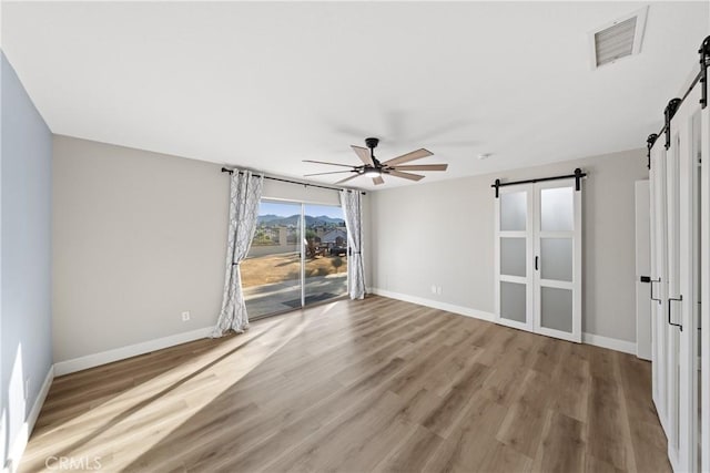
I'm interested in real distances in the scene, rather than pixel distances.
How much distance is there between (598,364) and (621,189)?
86.3 inches

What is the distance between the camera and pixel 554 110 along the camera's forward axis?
2.21 m

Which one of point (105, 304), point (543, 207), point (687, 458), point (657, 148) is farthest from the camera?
point (543, 207)

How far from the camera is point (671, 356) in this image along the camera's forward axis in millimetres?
1732

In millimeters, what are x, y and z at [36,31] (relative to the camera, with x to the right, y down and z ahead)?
(-1651, -1063, 1332)

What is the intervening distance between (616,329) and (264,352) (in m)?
4.52

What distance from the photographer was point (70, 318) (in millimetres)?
2793

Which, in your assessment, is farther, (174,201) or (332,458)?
(174,201)

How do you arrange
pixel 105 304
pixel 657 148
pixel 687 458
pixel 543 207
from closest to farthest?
pixel 687 458, pixel 657 148, pixel 105 304, pixel 543 207

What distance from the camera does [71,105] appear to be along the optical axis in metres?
2.13

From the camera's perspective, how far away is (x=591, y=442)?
1.85 metres

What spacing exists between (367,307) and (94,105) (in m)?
4.64

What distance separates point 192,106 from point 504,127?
2.87 meters

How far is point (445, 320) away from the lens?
4.43m

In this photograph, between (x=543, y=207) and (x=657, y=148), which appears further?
(x=543, y=207)

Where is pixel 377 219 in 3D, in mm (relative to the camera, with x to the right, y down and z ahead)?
(550, -402, 6219)

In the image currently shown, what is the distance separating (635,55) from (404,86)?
4.42ft

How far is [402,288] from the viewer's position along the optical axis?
5766 millimetres

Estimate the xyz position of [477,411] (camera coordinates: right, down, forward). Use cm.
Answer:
(104, 148, 217)

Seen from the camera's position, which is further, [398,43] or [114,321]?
[114,321]

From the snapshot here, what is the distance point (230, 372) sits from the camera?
2.79 meters

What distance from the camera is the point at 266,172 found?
4.35 m

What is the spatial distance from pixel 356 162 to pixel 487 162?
1.91 meters
